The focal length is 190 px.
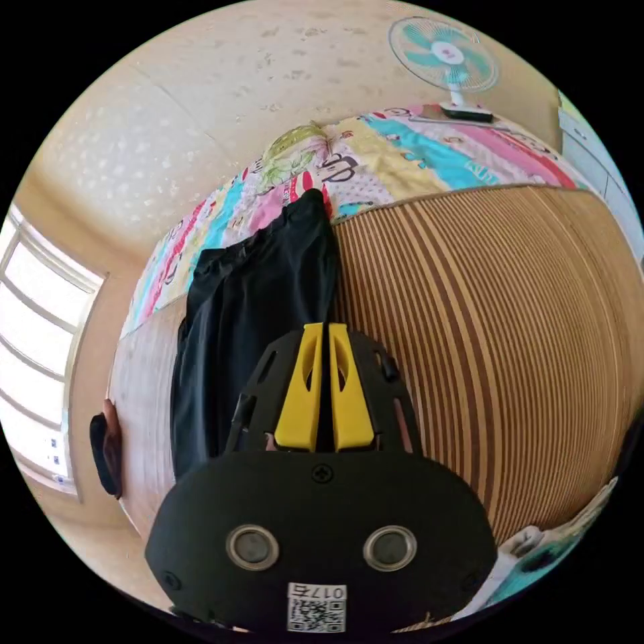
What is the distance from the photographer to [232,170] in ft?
2.30

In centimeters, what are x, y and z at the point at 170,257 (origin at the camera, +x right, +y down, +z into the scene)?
(-69.8, -33.7, 68.3)

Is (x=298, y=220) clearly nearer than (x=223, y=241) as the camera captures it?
Yes

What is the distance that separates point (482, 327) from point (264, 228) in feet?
1.34

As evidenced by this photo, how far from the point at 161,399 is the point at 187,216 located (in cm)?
113.0

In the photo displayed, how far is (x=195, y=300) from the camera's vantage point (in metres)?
0.35

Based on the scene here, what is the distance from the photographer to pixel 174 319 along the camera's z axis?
418 mm

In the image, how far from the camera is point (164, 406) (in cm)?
31.8

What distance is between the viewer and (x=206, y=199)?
806 mm

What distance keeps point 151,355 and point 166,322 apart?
4.37 inches

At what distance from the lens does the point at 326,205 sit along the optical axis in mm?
314

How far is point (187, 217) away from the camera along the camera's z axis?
86.4cm

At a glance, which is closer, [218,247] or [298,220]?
[298,220]

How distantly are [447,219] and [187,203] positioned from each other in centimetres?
132.1

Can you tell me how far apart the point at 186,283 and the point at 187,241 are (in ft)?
1.13

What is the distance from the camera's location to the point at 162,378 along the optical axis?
1.167 feet

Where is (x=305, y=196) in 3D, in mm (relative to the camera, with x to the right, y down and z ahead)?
(-26, -247, 302)

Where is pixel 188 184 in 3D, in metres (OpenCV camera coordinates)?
(-0.744, -0.817, 0.718)

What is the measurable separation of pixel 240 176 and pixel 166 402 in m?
0.97

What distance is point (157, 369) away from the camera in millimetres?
377
